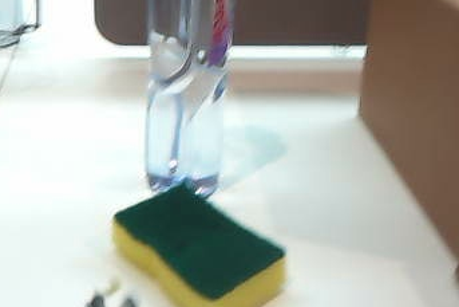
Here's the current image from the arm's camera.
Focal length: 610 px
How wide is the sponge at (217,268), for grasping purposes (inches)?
2.7

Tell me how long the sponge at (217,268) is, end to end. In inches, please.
4.2

